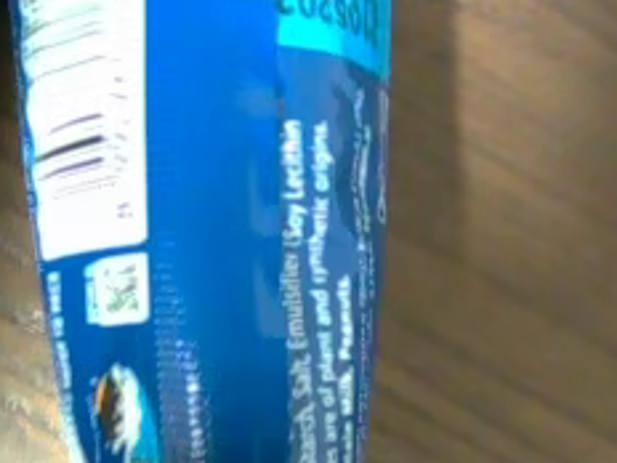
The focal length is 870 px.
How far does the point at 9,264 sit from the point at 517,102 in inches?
3.09

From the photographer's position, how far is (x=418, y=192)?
0.13 meters

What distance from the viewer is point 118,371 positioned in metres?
0.08

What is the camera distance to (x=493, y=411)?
0.437 ft

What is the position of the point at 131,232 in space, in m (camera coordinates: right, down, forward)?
(-0.016, 0.000, 0.076)

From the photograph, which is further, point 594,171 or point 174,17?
point 594,171

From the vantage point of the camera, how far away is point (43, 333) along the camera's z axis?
12.2 centimetres

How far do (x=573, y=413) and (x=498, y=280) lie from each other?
2.4 centimetres

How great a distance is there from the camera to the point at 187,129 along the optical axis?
7.6 cm

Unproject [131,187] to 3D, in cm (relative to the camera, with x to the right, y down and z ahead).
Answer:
(-1.6, -0.4, 7.6)

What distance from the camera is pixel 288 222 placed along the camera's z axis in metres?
0.08

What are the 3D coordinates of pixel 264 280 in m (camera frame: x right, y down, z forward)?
(-0.004, 0.004, 0.076)

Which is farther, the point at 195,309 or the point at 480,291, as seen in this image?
the point at 480,291

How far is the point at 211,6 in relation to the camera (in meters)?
0.08

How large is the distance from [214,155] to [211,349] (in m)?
0.02

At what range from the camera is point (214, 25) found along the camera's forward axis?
77 mm

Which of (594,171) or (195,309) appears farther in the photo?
(594,171)

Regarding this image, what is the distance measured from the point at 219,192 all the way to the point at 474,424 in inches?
2.88

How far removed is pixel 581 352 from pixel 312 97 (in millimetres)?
75

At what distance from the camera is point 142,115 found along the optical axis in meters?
0.08
